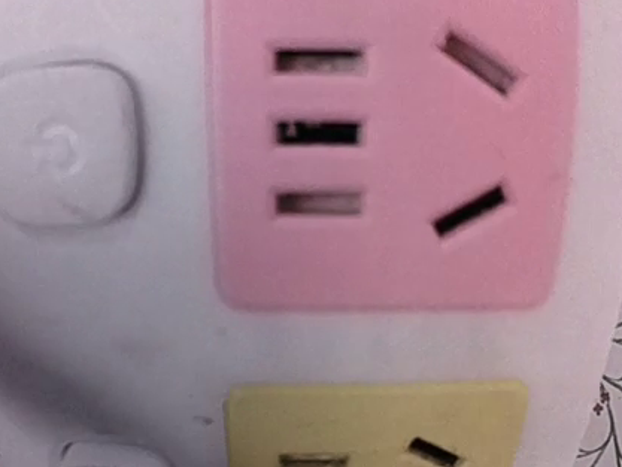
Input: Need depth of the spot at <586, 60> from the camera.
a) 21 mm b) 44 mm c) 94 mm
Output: b
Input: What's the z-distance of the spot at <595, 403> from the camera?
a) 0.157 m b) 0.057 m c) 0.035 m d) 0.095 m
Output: a
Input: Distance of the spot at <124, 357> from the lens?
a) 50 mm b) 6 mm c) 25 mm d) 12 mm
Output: a
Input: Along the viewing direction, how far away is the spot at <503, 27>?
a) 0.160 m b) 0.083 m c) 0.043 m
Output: c
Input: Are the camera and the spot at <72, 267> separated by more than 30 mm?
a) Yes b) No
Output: a
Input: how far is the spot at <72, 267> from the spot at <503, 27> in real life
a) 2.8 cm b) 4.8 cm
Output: b
